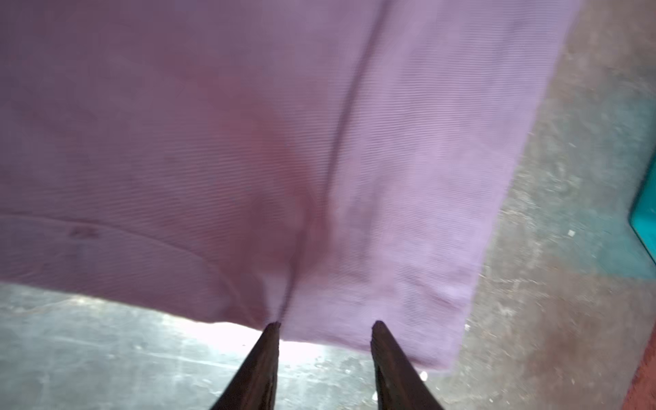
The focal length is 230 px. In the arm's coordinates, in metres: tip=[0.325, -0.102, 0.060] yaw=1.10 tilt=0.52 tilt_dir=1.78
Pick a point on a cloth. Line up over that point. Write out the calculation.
Cloth: at (258, 161)
Spot straight below the gripper: (293, 281)
Gap right in the image: about -0.017 m
Gap up in the image: about 0.067 m
Image right, in the arm's axes = (cos(yaw), sin(yaw)) = (cos(1.10), sin(1.10)) = (0.454, 0.891)
Image up, in the arm's axes = (-sin(yaw), cos(yaw)) = (-0.891, 0.454)
Move = gap right * image right + gap up * image up = -0.017 * (0.454, 0.891) + 0.067 * (-0.891, 0.454) = (-0.067, 0.015) m
Goal = tip + move = (0.325, -0.102) + (-0.067, 0.015) = (0.258, -0.087) m
Length of the move = sqrt((-0.067)^2 + 0.015^2) = 0.069 m
Already lined up (within 0.02 m)? 0.069 >= 0.02, so no
